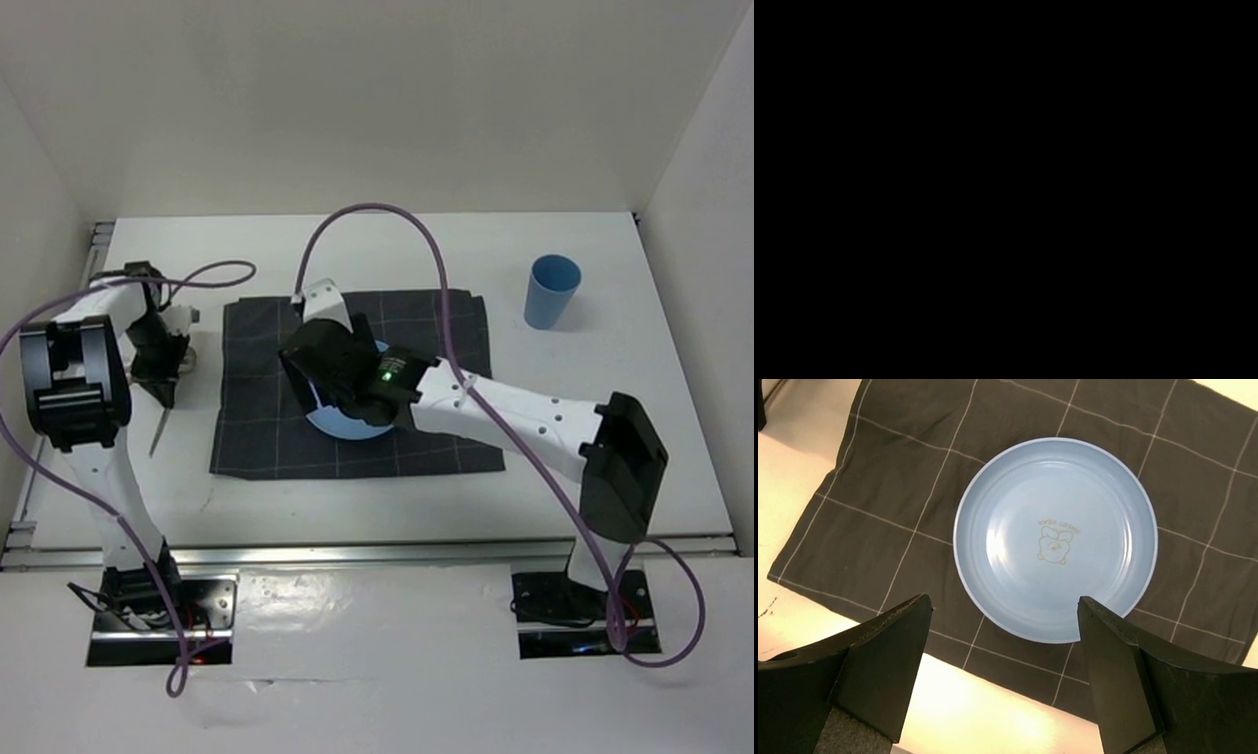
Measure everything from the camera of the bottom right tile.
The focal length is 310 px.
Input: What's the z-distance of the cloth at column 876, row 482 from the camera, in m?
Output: about 0.307m
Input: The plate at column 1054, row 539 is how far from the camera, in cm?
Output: about 31.8cm
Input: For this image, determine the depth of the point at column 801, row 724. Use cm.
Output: about 6.3cm
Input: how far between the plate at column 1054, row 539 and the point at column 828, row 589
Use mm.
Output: about 232mm
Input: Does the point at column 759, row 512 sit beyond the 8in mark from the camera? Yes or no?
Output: yes
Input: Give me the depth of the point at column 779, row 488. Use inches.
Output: about 12.1in
